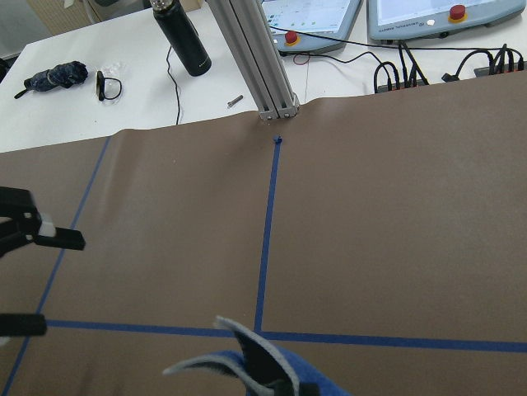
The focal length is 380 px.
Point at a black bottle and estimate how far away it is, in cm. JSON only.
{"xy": [170, 16], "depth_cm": 89.3}
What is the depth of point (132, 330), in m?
0.563
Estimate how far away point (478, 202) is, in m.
0.492
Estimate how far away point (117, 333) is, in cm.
57.0
